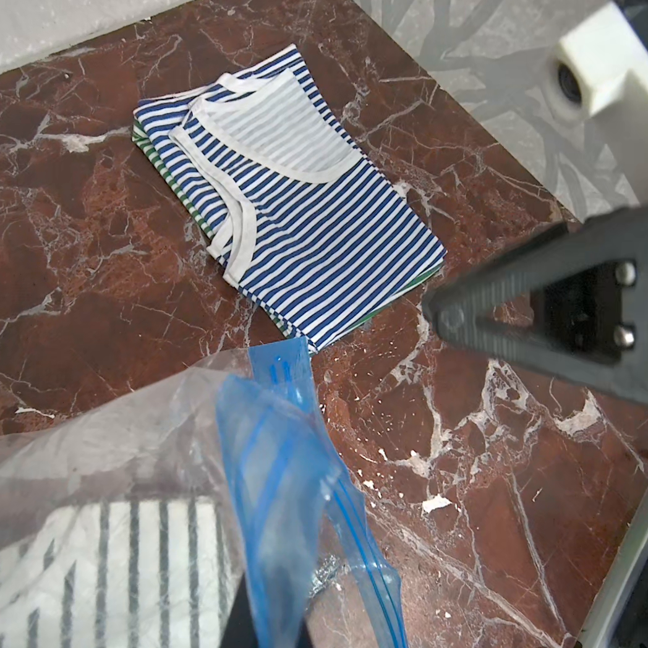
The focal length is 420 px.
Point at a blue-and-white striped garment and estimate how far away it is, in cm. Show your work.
Pixel: (324, 246)
Edge pixels: (204, 88), (372, 312)
Apparent span = √((372 - 204)² + (312 - 88)²) = 280 px
Actual span ≈ 26.9 cm
Distance = focal length · actual span / apparent span = 420 · 26.9 / 280 = 40.4 cm
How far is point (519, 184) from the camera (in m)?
0.522
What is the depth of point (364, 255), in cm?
40.3
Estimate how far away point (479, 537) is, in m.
0.357
